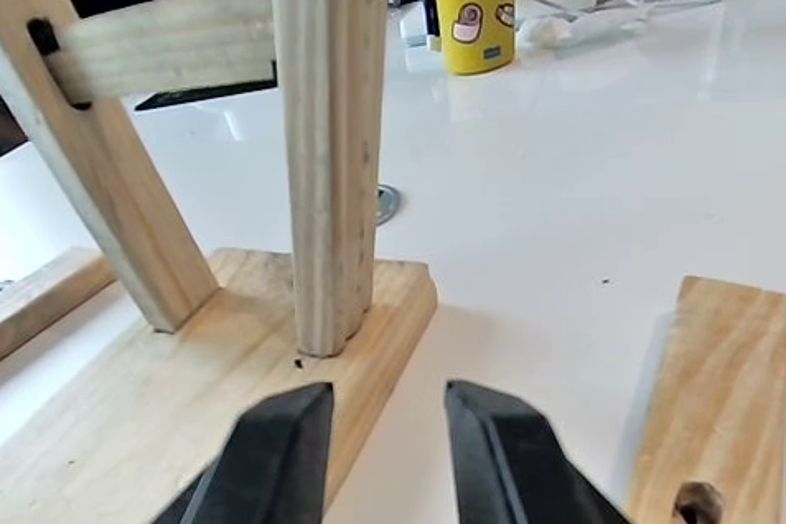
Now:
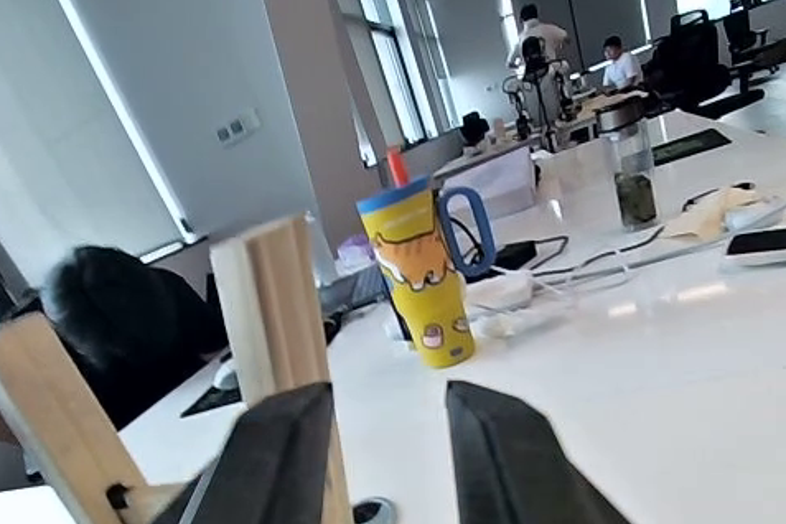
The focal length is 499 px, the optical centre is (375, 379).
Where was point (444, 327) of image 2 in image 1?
[485, 10]
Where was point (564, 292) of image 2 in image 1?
[638, 3]
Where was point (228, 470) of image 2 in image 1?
on the gripper
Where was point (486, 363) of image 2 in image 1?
[526, 75]
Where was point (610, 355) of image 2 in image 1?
[686, 67]
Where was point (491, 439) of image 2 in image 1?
on the gripper
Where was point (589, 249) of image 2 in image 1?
out of view
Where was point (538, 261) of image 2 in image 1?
out of view
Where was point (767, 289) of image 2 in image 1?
out of view
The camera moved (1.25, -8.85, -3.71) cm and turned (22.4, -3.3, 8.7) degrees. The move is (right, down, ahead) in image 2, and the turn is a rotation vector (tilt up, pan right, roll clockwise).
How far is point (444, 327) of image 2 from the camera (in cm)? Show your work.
Same point in image 1: (485, 10)
Lens distortion: small
Corrected for the turn = (485, 10) rotated by (-22.4, 3.3, -8.7) degrees = (459, 240)
Disparity in y = 240 − 327 = -87 px
Pixels from centre = 240 − 379 = -139 px
Depth = (focal length × move down − pixels from centre × move ahead) / disparity = (499 × (-8.85) − (-139) × (-3.71)) / (-87) = (-4416.15 − 515.69) / (-87) = -4931.84 / (-87) = 56.7 cm
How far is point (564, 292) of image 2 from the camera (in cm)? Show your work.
Same point in image 1: (638, 3)
Lens distortion: small
Corrected for the turn = (638, 3) rotated by (-22.4, 3.3, -8.7) degrees = (584, 214)
Disparity in y = 214 − 292 = -78 px
Pixels from centre = 214 − 379 = -165 px
Depth = (focal length × move down − pixels from centre × move ahead) / disparity = (499 × (-8.85) − (-165) × (-3.71)) / (-78) = (-4416.15 − 612.15) / (-78) = -5028.3 / (-78) = 64.5 cm
